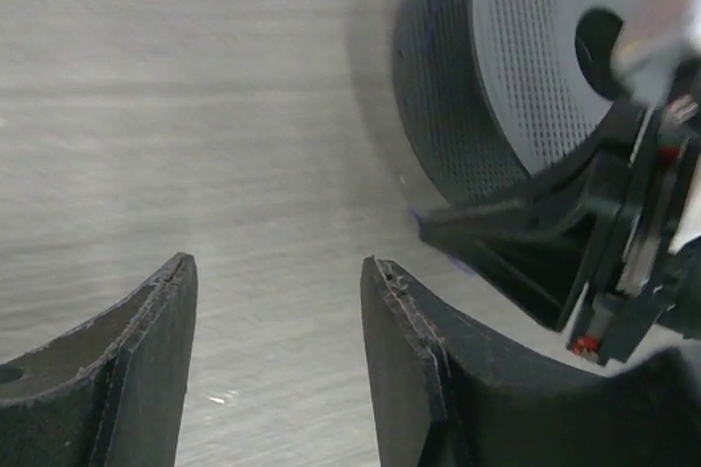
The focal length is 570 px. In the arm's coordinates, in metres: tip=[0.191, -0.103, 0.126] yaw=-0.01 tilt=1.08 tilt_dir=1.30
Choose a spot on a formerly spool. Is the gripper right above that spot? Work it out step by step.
Formerly spool: at (517, 4)
Where the gripper would land: (173, 271)
Error right in the picture ≈ 0.145 m
Error up in the picture ≈ 0.127 m
Picture right, in the arm's axes = (cos(yaw), sin(yaw)) = (cos(-0.01), sin(-0.01)) = (1.000, -0.010)
Picture up, in the arm's axes = (-sin(yaw), cos(yaw)) = (0.010, 1.000)
Move = error right × picture right + error up × picture up = 0.145 × (1.000, -0.010) + 0.127 × (0.010, 1.000) = (0.146, 0.126) m
Target = tip + move = (0.191, -0.103) + (0.146, 0.126) = (0.337, 0.023) m
Length of the move = √(0.146² + 0.126²) = 0.193 m
Lined up (within 0.02 m)? 0.193 ≥ 0.02, so no
